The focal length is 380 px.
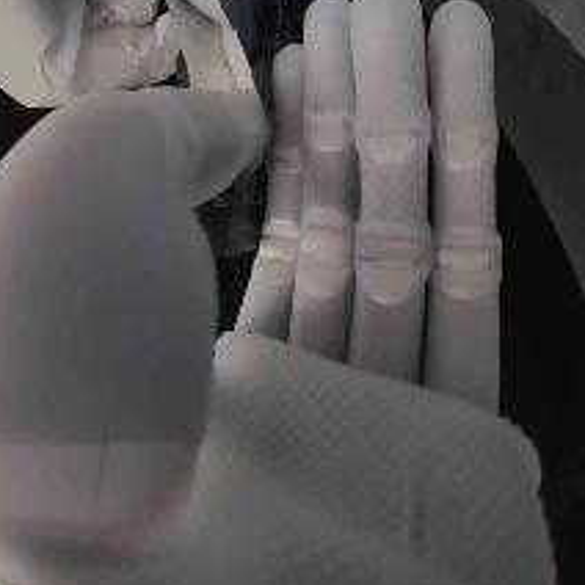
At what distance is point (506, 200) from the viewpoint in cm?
29.8

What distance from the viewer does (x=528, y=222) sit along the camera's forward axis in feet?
0.955

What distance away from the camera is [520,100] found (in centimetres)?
25.0

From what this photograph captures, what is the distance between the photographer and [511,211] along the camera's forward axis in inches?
11.70
